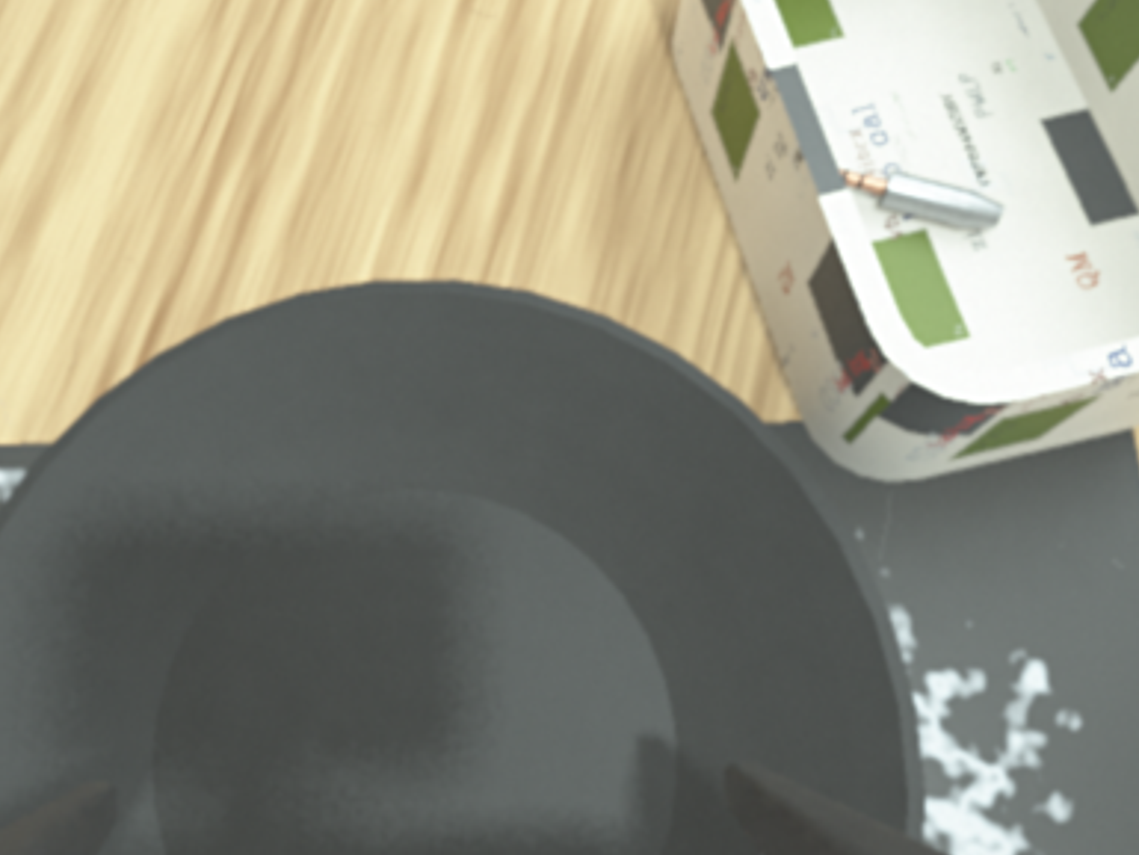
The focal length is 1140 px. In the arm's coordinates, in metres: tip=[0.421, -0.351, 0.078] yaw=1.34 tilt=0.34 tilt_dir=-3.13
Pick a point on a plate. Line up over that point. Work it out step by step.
Plate: pixel (418, 726)
Spot straight below the gripper: (447, 793)
Gap right in the image ≈ -0.005 m
Gap up in the image ≈ 0.013 m
Image right, in the arm's axes = (cos(yaw), sin(yaw)) = (cos(1.34), sin(1.34)) = (0.229, 0.973)
Image up, in the arm's axes = (-sin(yaw), cos(yaw)) = (-0.973, 0.229)
Move = gap right * image right + gap up * image up = -0.005 * (0.229, 0.973) + 0.013 * (-0.973, 0.229) = (-0.014, -0.002) m
Goal = tip + move = (0.421, -0.351) + (-0.014, -0.002) = (0.407, -0.353) m
Length of the move = sqrt((-0.014)^2 + (-0.002)^2) = 0.014 m
Lined up already (within 0.02 m)? 0.014 < 0.02, so yes
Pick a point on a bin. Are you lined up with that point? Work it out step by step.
Bin: pixel (1019, 78)
Spot straight below the gripper: (447, 793)
Gap right in the image ≈ 0.138 m
Gap up in the image ≈ 0.154 m
Image right, in the arm's axes = (cos(yaw), sin(yaw)) = (cos(1.34), sin(1.34)) = (0.229, 0.973)
Image up, in the arm's axes = (-sin(yaw), cos(yaw)) = (-0.973, 0.229)
Move = gap right * image right + gap up * image up = 0.138 * (0.229, 0.973) + 0.154 * (-0.973, 0.229) = (-0.118, 0.170) m
Goal = tip + move = (0.421, -0.351) + (-0.118, 0.170) = (0.303, -0.181) m
Length of the move = sqrt((-0.118)^2 + 0.170^2) = 0.207 m
Lined up (within 0.02 m)? 0.207 >= 0.02, so no
